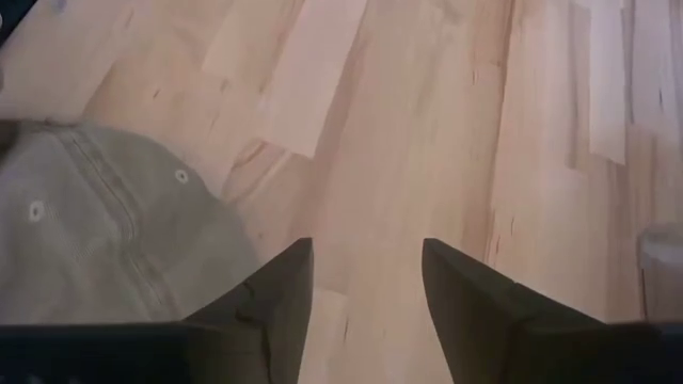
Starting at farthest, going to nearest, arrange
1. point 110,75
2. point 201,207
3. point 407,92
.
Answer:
point 407,92
point 110,75
point 201,207

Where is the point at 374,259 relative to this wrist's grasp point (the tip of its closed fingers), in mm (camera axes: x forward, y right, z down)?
(115, 11, 24)

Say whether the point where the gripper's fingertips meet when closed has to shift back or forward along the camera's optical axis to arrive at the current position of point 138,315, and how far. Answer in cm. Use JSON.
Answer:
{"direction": "forward", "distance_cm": 2.8}

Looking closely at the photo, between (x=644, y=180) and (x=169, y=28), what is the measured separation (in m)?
0.417

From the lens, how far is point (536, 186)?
27.9 cm

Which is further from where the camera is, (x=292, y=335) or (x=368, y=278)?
(x=368, y=278)

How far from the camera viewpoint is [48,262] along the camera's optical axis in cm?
13.1

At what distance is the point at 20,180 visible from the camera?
0.145 metres

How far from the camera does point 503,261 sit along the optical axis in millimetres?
250

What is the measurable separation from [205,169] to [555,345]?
0.201m

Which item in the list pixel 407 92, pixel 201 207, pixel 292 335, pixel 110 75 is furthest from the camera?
pixel 407 92

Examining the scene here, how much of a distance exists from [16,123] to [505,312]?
22.9cm

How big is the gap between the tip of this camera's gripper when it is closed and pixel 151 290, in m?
0.098

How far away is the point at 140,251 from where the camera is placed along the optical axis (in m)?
0.148

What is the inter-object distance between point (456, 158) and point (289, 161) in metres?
0.128

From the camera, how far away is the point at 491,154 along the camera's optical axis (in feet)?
0.906

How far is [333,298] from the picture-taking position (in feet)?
0.691

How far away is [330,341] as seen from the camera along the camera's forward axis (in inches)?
7.98

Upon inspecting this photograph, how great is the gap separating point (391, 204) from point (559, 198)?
0.151 meters

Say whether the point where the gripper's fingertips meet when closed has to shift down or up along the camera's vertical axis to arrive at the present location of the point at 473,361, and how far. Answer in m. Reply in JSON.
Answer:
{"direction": "down", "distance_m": 0.018}

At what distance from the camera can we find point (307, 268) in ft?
0.294

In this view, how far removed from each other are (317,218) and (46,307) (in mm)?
137

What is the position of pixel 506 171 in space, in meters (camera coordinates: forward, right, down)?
(0.275, 0.132, -0.018)

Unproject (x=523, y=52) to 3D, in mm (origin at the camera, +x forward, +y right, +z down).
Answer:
(321, 171, -132)

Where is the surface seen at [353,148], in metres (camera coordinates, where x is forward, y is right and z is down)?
(0.244, 0.009, -0.032)

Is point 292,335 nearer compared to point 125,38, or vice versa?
point 292,335

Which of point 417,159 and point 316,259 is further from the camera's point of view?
point 417,159
